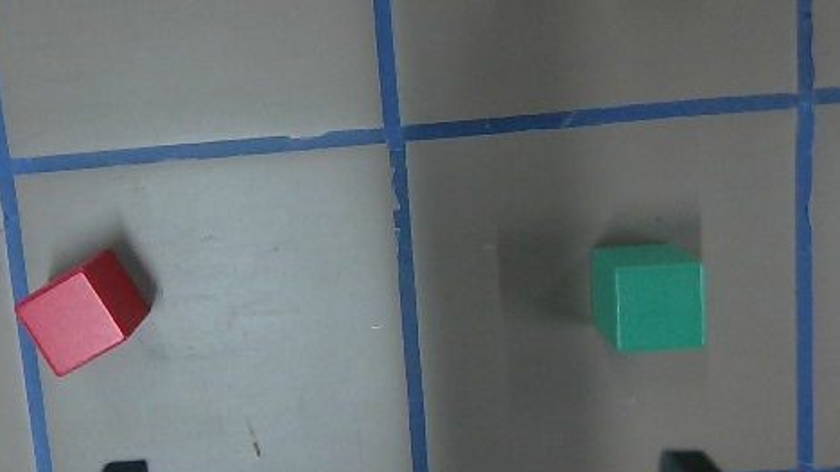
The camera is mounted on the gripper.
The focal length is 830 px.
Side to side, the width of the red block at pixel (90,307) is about 6.4 centimetres.
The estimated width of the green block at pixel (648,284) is 6.1 centimetres.
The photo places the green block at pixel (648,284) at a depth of 45.8 centimetres.
